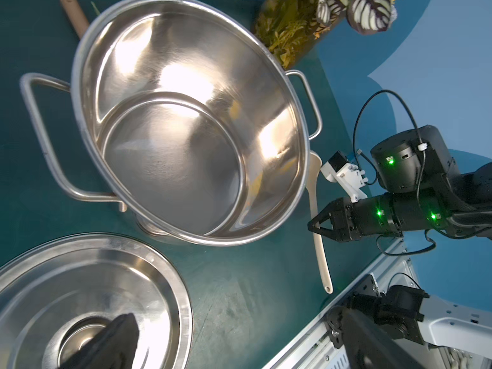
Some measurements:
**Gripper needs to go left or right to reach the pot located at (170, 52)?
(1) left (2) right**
(1)

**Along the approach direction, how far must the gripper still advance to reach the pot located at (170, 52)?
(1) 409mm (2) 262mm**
(2)

